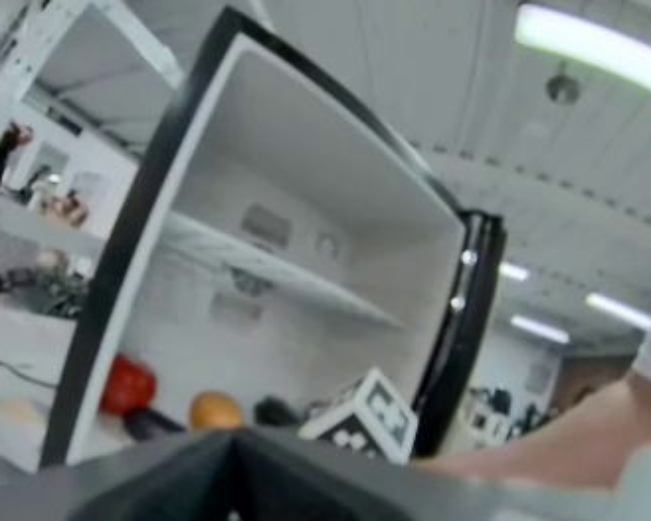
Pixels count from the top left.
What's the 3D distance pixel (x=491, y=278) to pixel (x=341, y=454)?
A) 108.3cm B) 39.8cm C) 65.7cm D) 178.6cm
B
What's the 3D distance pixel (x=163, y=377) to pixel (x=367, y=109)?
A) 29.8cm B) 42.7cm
B
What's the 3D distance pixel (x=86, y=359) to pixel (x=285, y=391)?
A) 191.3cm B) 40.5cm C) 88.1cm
B
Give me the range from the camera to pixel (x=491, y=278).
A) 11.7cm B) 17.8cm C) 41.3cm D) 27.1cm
C
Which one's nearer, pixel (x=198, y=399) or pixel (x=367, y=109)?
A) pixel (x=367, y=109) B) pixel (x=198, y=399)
A
